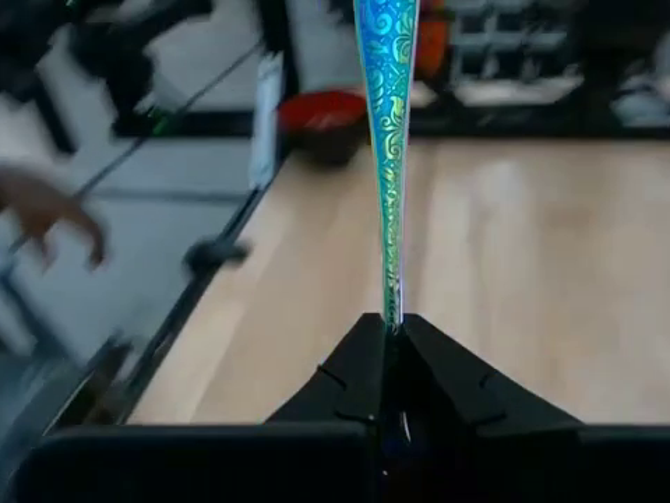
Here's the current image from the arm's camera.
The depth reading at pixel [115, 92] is 611 millimetres.
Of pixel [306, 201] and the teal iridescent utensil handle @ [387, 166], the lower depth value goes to the teal iridescent utensil handle @ [387, 166].
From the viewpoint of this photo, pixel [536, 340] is 308 millimetres away.
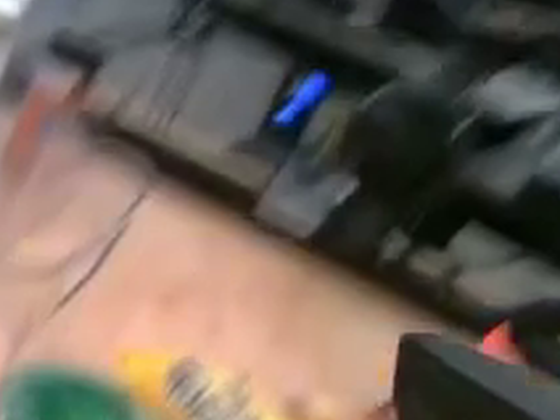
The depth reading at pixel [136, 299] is 531 millimetres.
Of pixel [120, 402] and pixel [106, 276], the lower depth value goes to pixel [120, 402].
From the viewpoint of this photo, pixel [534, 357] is 748 millimetres away.
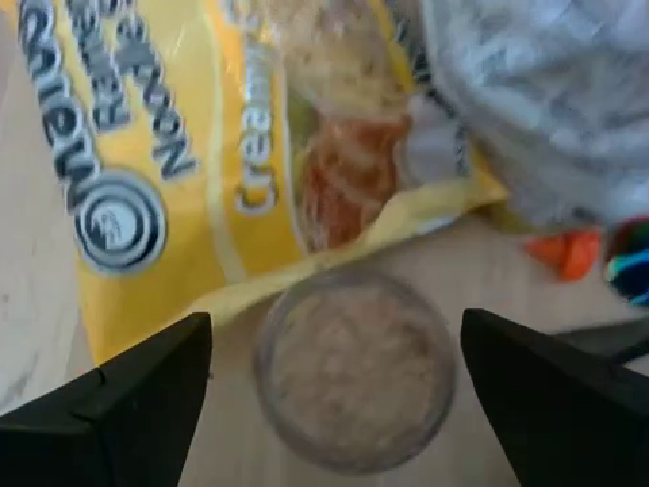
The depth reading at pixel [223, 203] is 100 millimetres.
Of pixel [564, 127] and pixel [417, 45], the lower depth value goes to pixel [564, 127].
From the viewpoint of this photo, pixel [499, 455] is 130 millimetres away.
